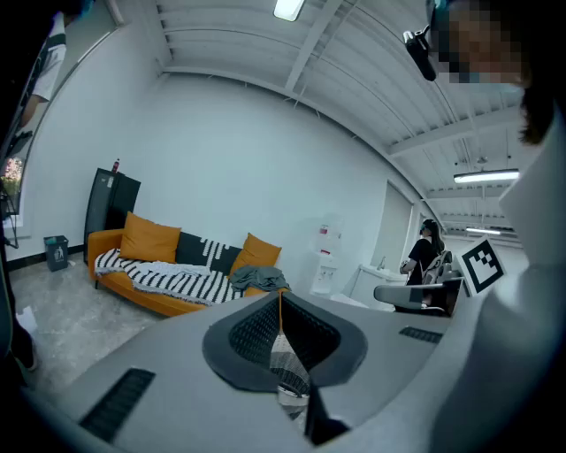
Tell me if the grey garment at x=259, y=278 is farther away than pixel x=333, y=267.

No.

